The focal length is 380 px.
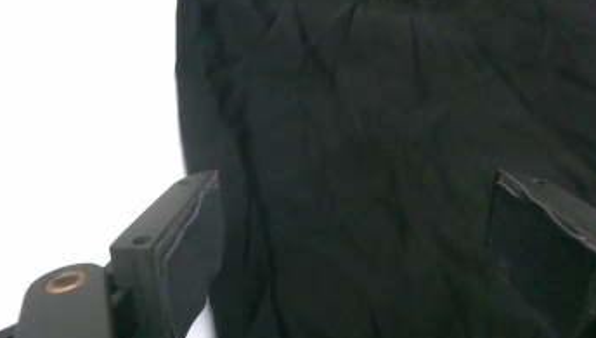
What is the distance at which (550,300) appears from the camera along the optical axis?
7.3 centimetres

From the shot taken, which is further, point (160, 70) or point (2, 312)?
point (160, 70)

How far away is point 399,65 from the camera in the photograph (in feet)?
0.687

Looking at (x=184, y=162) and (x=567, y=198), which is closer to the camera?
(x=567, y=198)

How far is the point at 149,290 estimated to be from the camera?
0.197 ft

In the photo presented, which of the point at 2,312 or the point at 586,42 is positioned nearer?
the point at 2,312

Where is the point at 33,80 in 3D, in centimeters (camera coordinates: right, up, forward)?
(-10.6, 3.6, 15.7)

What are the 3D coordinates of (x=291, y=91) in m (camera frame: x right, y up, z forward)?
(-0.003, 0.039, 0.187)

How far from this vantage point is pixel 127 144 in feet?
0.505

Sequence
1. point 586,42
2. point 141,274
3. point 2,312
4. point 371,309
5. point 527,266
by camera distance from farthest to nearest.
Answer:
point 586,42 > point 371,309 > point 2,312 > point 527,266 > point 141,274

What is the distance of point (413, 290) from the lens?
15.3 centimetres

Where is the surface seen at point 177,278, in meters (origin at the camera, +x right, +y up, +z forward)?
(-0.021, -0.019, 0.067)

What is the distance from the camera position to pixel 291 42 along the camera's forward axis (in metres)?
0.201

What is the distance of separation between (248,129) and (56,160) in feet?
0.244

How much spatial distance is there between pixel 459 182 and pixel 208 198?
0.137 meters

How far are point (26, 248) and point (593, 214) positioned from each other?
0.530 feet

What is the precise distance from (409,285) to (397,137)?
0.235ft

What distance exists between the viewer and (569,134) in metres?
0.215

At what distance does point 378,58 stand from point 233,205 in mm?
119

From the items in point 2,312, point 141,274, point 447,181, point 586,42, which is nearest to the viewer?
point 141,274

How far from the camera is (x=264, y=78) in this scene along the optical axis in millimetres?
187

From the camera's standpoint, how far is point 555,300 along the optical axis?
0.072 metres

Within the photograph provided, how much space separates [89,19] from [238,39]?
67mm
